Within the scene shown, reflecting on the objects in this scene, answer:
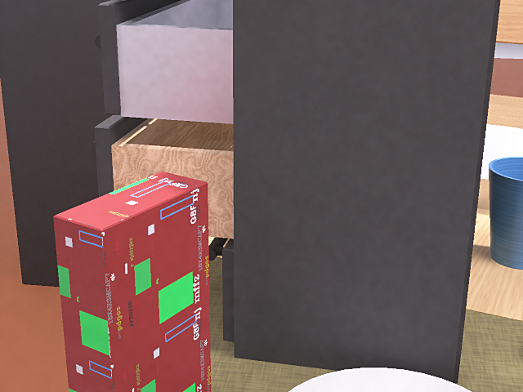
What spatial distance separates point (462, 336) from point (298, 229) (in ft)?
0.469

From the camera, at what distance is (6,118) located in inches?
76.58

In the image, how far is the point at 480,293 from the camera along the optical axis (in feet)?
2.404

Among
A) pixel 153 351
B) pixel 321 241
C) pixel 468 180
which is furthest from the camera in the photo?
pixel 321 241

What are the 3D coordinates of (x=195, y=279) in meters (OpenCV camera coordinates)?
(-0.042, 0.053, 0.508)

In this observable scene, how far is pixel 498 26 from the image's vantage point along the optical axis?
6.954 feet

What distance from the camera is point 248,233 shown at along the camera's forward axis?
588 millimetres

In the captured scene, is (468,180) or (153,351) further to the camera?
(468,180)

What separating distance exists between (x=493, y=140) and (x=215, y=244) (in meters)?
0.553

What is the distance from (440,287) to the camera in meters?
0.570

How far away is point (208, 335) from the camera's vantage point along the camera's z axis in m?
0.534

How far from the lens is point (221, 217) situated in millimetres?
601

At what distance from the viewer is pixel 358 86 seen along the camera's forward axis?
532 millimetres

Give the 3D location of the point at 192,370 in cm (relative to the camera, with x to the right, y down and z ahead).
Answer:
(-4.6, 11.5, 52.6)

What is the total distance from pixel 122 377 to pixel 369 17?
0.893 ft

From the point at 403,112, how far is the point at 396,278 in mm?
123

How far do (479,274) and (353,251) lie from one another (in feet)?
0.804

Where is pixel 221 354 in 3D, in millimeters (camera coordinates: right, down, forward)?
(-32, 125, 633)

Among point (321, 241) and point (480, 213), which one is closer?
point (321, 241)

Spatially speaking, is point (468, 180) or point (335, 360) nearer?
point (468, 180)

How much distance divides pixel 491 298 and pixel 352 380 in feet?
0.682

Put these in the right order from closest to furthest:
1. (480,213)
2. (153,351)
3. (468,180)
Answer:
(153,351) < (468,180) < (480,213)

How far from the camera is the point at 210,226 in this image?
0.606 meters
